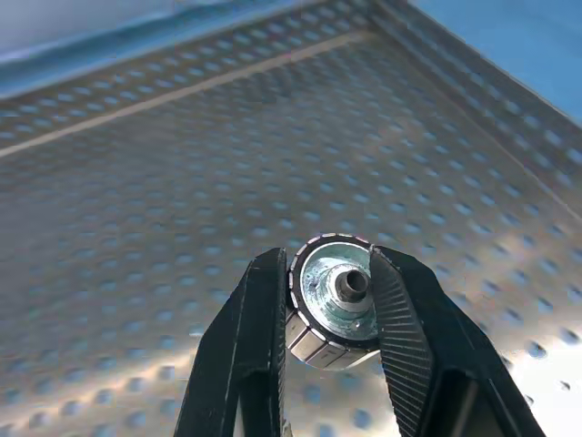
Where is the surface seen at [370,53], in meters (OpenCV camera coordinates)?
(0.071, -0.142, 0.304)

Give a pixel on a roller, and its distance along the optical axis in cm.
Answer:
(333, 299), 9.5 cm

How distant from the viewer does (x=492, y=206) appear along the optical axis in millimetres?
217

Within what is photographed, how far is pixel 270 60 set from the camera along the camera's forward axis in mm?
311

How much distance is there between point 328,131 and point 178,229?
12.7cm

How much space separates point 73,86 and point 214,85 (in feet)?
0.420

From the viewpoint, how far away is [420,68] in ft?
0.925

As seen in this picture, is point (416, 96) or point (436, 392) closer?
point (436, 392)

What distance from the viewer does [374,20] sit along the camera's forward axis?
303 millimetres

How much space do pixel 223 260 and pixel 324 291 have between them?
0.405 feet

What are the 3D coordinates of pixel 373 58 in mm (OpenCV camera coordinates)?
(73, -135, 301)

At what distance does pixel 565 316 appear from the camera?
17.4 cm

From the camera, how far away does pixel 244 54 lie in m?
0.304

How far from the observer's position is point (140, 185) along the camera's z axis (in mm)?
256

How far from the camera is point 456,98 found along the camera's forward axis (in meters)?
0.261

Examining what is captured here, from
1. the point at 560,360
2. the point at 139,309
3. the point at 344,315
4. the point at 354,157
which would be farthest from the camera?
the point at 354,157

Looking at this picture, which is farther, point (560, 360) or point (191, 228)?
point (191, 228)

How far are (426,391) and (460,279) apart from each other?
0.487ft
